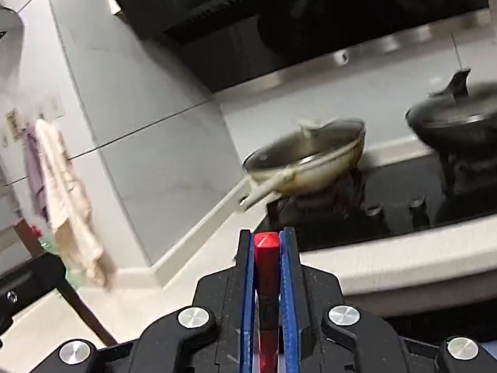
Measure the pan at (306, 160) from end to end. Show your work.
True size ≈ 28.0 cm
Opposite edges: (247, 173), (363, 143)
Apparent size = √((363 − 247)² + (173 − 143)²) = 120 px
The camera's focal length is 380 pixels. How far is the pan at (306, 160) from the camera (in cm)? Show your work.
Distance = focal length × true size / apparent size = 380 × 28.0 / 120 = 88.7 cm
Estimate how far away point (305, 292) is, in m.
0.089
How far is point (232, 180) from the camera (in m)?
1.277
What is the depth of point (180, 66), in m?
1.145
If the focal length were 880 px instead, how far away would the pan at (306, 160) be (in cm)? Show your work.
Distance = focal length × true size / apparent size = 880 × 28.0 / 120 = 205.3 cm
